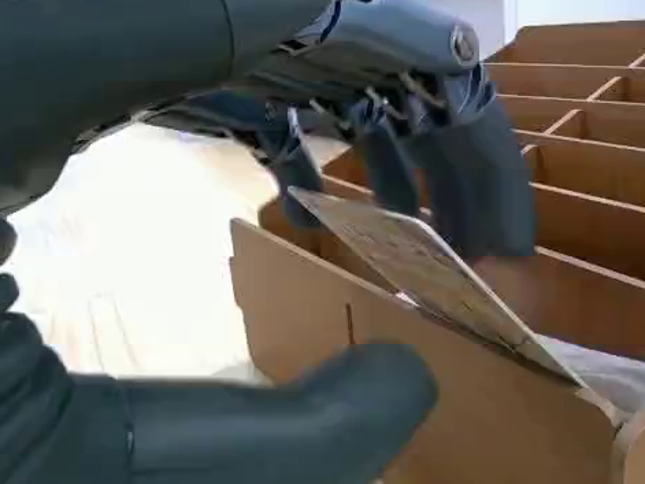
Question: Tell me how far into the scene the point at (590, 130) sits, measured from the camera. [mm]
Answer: Approximately 214 mm.

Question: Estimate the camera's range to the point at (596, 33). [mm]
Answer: Approximately 254 mm.

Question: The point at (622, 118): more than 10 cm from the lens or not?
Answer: Yes.

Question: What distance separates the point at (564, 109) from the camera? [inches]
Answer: Approximately 8.6 in.

